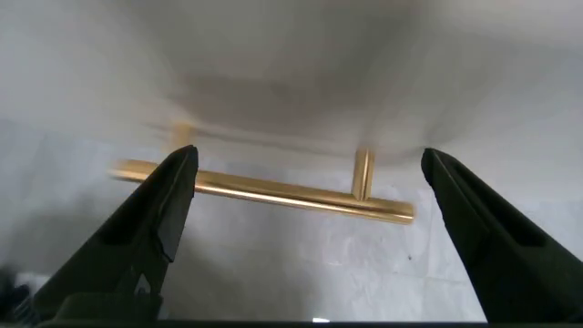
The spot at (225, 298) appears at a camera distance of 53.7 centimeters.
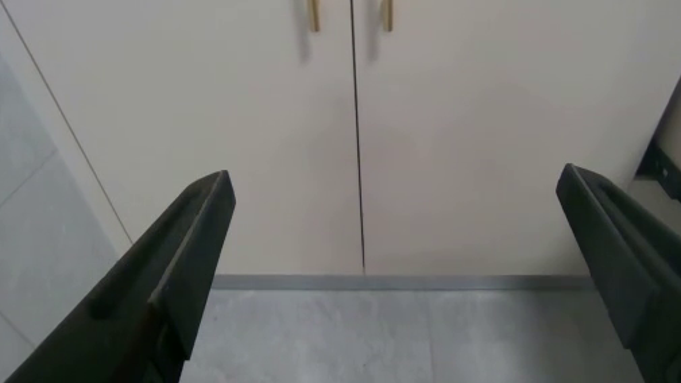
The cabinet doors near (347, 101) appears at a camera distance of 56.4 centimeters.
